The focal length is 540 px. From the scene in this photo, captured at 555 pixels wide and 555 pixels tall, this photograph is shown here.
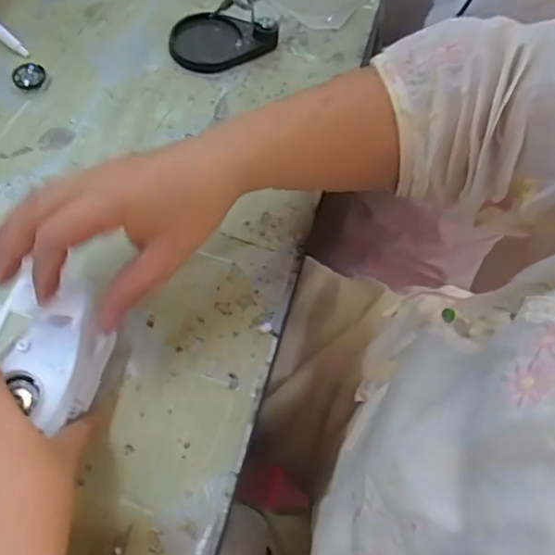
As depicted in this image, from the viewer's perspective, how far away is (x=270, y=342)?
0.349 meters

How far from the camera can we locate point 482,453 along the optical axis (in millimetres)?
289

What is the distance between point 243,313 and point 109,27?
1.038 feet

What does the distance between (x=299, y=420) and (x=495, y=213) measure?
0.223 metres

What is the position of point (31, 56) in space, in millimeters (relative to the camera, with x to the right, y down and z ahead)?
(-217, -194, 435)

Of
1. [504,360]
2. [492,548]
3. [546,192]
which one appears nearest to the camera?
[492,548]

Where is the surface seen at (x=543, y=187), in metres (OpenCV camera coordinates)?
(0.148, -0.052, 0.336)

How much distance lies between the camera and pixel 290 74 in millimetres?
463

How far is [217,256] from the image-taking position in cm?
37.4

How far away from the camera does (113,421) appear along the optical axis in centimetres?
31.3

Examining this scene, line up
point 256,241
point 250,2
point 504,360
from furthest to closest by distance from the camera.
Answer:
1. point 250,2
2. point 256,241
3. point 504,360

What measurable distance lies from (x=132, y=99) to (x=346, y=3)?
22.8cm

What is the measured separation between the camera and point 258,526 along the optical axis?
45.5 centimetres

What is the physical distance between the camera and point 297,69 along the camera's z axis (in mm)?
467

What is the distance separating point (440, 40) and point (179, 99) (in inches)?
8.06

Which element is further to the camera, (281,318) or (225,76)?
(225,76)

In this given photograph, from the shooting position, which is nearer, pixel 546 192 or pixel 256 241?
pixel 546 192

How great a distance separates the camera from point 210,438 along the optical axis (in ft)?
1.045

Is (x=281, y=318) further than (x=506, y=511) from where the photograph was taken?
Yes

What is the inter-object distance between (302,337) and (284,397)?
0.185 ft

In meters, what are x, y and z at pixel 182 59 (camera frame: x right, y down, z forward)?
(-0.083, -0.188, 0.446)

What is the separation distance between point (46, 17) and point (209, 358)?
355 millimetres

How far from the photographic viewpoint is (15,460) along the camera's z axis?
22.0 cm
